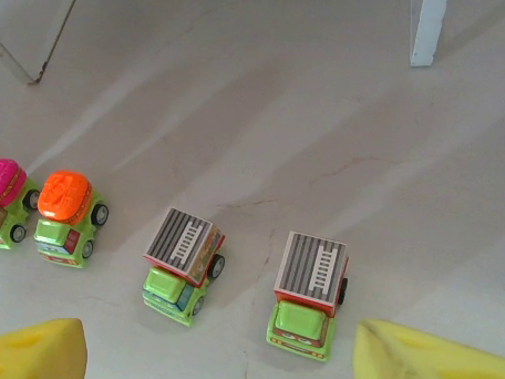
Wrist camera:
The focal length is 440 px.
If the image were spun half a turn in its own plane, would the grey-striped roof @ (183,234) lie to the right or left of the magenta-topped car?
left
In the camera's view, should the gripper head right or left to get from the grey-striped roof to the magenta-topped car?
left
